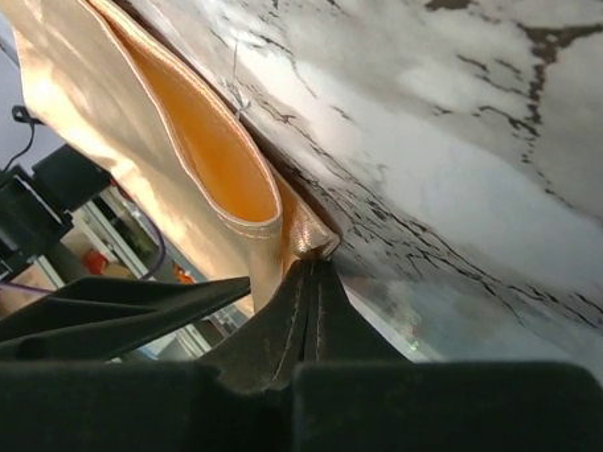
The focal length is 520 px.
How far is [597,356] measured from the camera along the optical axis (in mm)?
69

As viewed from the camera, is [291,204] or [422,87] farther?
[291,204]

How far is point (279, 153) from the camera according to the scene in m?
0.116

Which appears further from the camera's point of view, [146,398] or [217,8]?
[217,8]

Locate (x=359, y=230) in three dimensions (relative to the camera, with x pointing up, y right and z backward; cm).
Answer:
(-0.1, 1.2, -11.0)

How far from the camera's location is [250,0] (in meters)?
0.077

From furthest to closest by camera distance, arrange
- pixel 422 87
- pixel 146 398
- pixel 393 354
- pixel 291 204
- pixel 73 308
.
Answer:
1. pixel 73 308
2. pixel 291 204
3. pixel 393 354
4. pixel 422 87
5. pixel 146 398

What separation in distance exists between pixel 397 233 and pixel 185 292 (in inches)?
5.59

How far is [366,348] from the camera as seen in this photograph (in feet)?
0.277

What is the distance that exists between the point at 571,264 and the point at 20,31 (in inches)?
12.89

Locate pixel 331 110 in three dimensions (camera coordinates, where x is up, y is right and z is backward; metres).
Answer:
(0.018, 0.005, -0.081)

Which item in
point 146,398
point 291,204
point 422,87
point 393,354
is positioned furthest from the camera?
point 291,204

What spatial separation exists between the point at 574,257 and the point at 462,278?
0.029 m

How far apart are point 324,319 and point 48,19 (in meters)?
0.193

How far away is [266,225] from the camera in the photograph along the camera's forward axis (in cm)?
13.1

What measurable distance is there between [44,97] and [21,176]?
0.710ft

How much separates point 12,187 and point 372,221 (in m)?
0.507

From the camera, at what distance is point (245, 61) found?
95 millimetres

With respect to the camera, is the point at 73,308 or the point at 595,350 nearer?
the point at 595,350

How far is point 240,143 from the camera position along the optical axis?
12.4 cm

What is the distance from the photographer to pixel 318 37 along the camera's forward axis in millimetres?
69

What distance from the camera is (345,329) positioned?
0.093 meters

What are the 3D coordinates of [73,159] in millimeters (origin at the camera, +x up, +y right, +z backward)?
(69, -233, -543)
